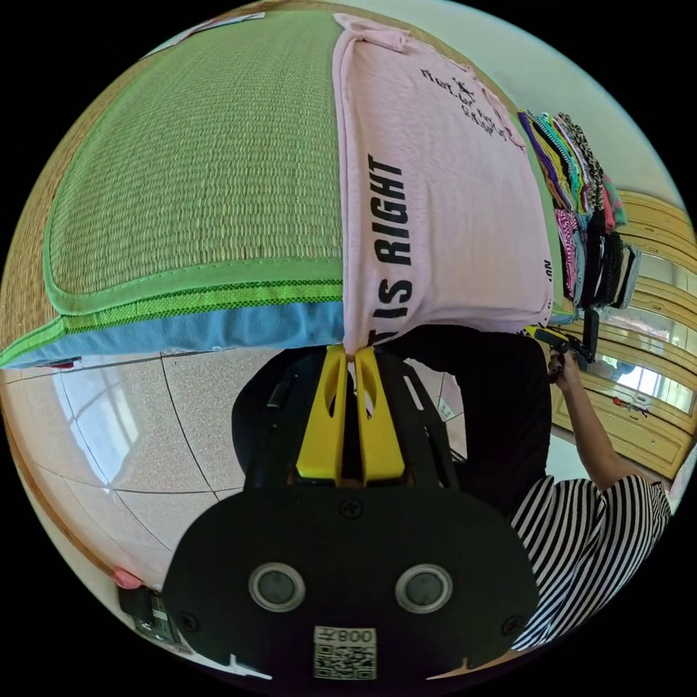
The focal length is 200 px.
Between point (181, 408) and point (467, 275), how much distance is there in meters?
1.091

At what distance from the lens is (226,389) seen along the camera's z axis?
786 mm

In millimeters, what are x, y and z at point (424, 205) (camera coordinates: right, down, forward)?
(85, -173, 188)

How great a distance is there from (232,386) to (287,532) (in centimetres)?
90.8

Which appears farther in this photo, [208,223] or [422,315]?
[422,315]

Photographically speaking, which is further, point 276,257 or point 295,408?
point 276,257

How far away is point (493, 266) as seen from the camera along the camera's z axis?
0.266 meters

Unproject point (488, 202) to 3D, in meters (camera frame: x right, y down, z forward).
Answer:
(0.234, -0.262, 0.239)

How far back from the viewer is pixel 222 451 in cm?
84.3

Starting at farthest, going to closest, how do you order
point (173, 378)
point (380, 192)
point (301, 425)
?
1. point (173, 378)
2. point (380, 192)
3. point (301, 425)

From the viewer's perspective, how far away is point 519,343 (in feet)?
1.504

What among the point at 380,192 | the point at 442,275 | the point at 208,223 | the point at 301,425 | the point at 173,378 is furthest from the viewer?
the point at 173,378

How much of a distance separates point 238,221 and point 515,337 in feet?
2.144

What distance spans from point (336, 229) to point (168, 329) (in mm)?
178

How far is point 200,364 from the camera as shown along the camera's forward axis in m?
0.714

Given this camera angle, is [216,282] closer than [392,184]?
Yes

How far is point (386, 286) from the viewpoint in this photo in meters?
0.176

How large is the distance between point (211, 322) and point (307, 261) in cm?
10.6

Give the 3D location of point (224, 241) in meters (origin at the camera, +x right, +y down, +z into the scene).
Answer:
(-0.095, -0.086, 0.122)

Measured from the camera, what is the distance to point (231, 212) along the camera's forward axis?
11.9 cm

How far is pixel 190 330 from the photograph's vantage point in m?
0.161

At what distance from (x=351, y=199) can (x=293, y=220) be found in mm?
53

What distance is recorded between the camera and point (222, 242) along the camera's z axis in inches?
4.79
